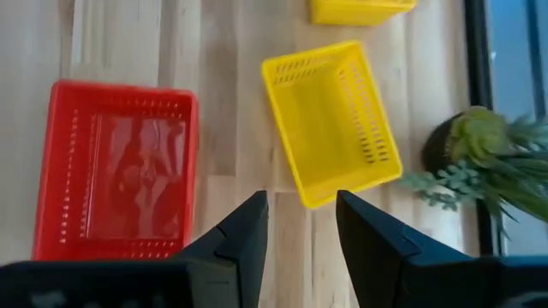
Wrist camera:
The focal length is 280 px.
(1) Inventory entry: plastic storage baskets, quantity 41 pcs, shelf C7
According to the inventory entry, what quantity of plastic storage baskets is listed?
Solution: 41 pcs
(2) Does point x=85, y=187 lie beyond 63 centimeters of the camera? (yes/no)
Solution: No.
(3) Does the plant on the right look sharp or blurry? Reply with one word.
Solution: Blurry
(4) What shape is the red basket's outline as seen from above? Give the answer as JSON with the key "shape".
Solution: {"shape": "rectangle"}
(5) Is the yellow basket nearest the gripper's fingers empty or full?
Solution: It is empty
